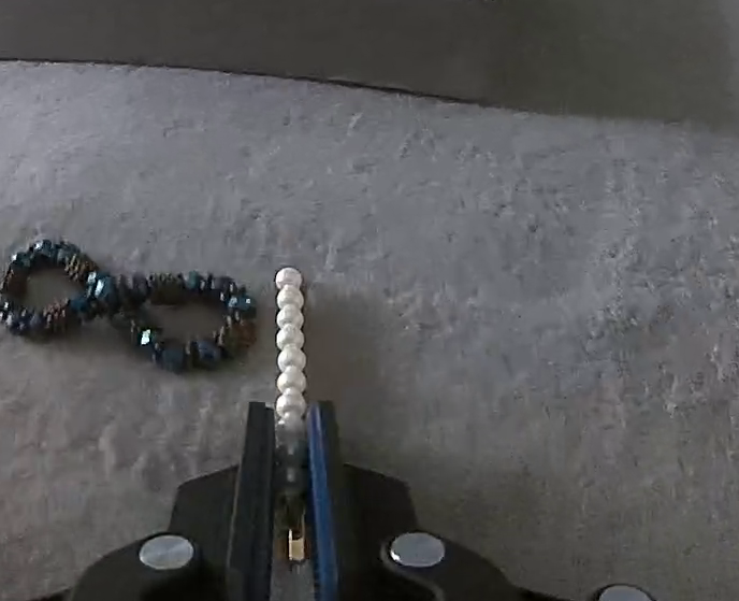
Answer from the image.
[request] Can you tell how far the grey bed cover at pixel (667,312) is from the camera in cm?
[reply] 14.7 cm.
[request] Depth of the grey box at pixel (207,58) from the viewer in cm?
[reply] 21.4 cm.
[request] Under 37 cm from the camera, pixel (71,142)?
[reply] Yes.
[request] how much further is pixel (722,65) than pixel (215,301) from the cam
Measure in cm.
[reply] 6.0 cm.
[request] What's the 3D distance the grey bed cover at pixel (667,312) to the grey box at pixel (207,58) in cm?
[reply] 16.8 cm.
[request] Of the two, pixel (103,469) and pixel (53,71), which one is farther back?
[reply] Pixel (53,71).
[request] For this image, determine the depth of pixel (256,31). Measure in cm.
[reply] 19.9 cm.
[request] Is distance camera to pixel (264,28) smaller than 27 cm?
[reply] Yes.
